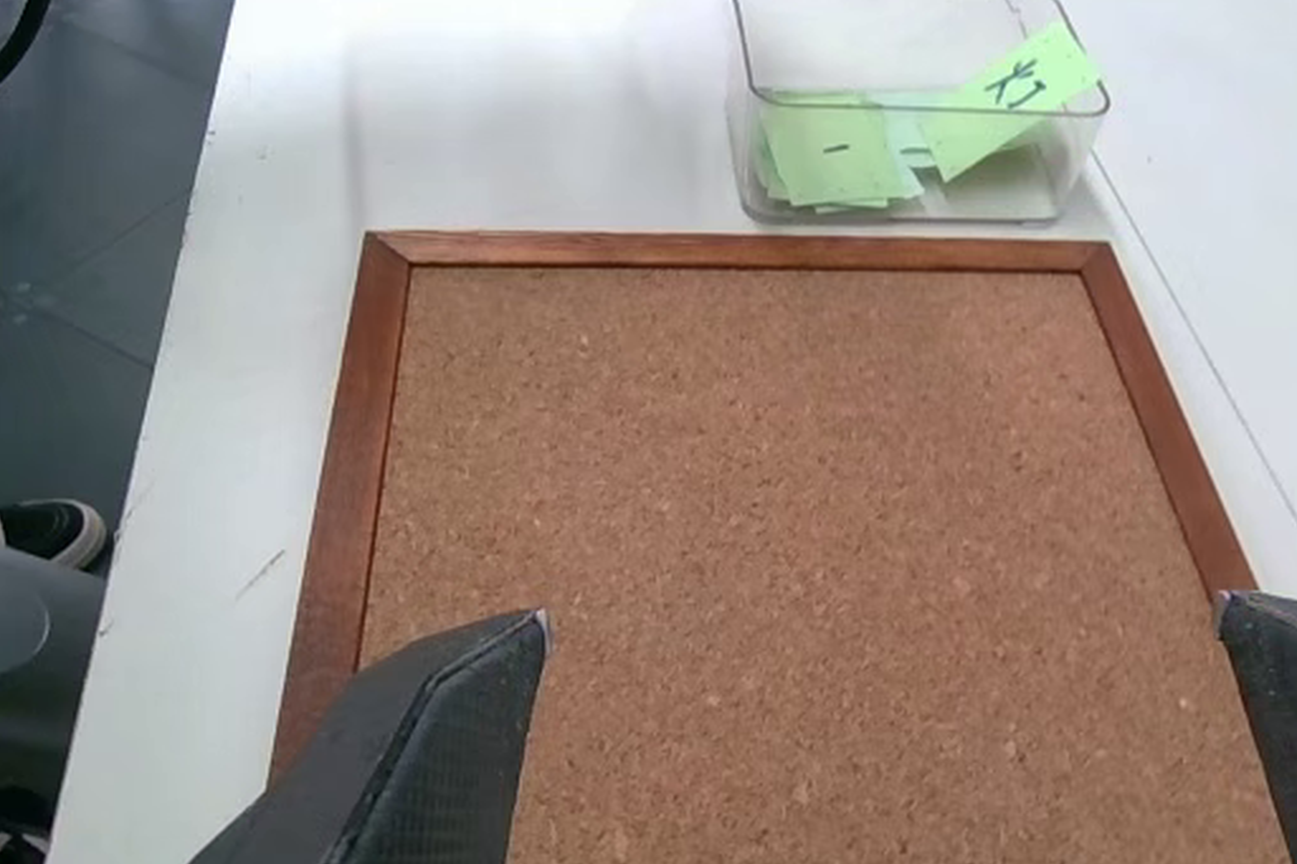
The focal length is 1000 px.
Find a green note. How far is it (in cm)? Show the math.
Pixel: (1047, 72)
Edge pixels: (932, 151), (1080, 49)
Size in the image = sqrt((1080 - 932)**2 + (151 - 49)**2) = 180 px
Actual size ~ 7.2 cm
Distance = focal length * actual size / size in the image = 1000 * 7.2 / 180 = 40.0 cm
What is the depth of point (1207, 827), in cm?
27.7
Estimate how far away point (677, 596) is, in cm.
29.6
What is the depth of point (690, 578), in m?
0.300
